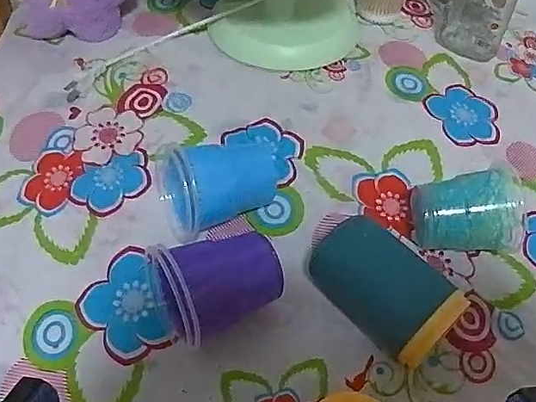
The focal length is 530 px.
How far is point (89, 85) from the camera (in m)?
0.52
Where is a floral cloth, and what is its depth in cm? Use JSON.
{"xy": [452, 114], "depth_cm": 52.9}
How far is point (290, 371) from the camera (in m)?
0.37
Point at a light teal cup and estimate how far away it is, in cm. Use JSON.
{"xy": [468, 208], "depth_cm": 39.0}
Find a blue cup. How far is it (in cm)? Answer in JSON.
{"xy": [217, 185], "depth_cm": 38.9}
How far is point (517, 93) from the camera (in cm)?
55.9
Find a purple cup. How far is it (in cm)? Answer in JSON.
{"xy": [222, 278], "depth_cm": 34.2}
